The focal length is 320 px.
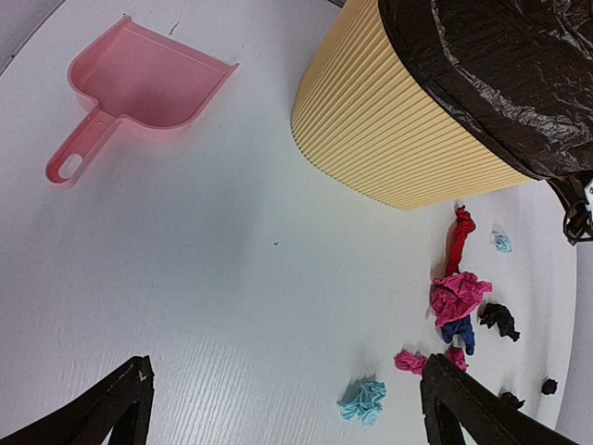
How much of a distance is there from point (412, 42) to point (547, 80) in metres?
0.08

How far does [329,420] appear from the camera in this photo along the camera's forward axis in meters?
0.26

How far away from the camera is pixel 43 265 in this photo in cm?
20.5

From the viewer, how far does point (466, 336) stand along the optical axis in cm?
32.7

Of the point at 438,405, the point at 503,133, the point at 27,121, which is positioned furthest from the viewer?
the point at 27,121

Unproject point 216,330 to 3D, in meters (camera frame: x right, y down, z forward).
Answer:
(-0.060, 0.095, 0.249)

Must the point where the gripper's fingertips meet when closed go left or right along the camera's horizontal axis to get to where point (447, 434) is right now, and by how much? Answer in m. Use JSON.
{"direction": "right", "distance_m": 0.050}

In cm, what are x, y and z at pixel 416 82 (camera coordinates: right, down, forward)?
(7.6, -8.0, 16.4)

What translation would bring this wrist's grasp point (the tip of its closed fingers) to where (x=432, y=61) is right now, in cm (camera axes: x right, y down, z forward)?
(7.9, -13.7, 5.3)

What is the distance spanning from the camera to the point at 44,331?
0.19 m

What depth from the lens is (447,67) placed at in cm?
14.1

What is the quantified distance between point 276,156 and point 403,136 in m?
0.13

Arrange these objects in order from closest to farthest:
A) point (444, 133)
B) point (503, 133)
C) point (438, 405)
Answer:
point (438, 405) < point (503, 133) < point (444, 133)

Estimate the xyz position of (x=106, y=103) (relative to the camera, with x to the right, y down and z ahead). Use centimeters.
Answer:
(-17.1, -10.7, 25.1)

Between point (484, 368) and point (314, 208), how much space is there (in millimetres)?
343

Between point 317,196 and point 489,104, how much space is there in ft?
0.63

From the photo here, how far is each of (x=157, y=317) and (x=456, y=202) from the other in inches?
15.17

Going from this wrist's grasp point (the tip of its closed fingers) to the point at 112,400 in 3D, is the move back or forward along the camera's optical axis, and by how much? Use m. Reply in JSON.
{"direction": "back", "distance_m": 0.026}

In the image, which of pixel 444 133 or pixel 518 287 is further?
pixel 518 287

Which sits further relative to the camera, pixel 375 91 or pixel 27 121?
pixel 27 121

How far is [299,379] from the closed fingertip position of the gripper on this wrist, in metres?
0.20

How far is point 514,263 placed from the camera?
1.392 feet

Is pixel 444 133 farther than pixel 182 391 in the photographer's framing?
No

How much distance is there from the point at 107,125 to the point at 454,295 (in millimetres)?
394

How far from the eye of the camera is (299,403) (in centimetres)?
25.8

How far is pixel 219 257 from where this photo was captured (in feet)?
0.86

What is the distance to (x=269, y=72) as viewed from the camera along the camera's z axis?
12.79 inches
